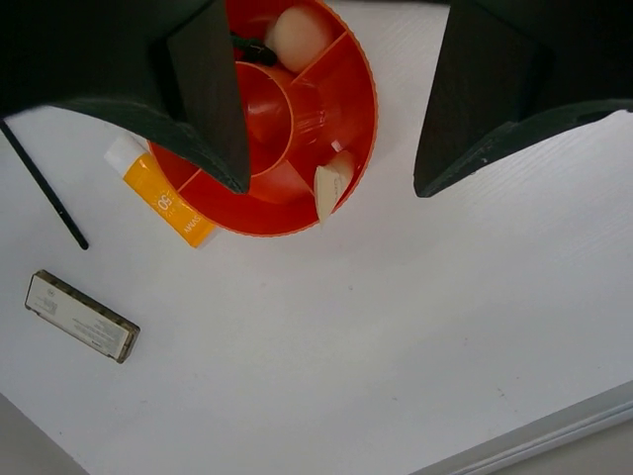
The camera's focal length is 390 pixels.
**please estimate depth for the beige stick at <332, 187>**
18.7 cm.

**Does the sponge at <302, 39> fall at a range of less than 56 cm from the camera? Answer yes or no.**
Yes.

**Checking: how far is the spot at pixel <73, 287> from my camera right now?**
42.1 cm.

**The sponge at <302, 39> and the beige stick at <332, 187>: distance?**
10.0 cm.

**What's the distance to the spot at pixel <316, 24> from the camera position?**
22.0 cm.

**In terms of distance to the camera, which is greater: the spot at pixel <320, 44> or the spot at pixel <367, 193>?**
The spot at pixel <367, 193>.

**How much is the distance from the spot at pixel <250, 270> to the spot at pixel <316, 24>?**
22.7 cm.

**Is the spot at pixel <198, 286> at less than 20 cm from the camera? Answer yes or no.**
No.

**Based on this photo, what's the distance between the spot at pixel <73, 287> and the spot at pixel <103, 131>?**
18.3 cm.

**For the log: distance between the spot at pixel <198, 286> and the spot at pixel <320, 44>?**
26.4 cm.

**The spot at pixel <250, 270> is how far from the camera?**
37.2 cm.

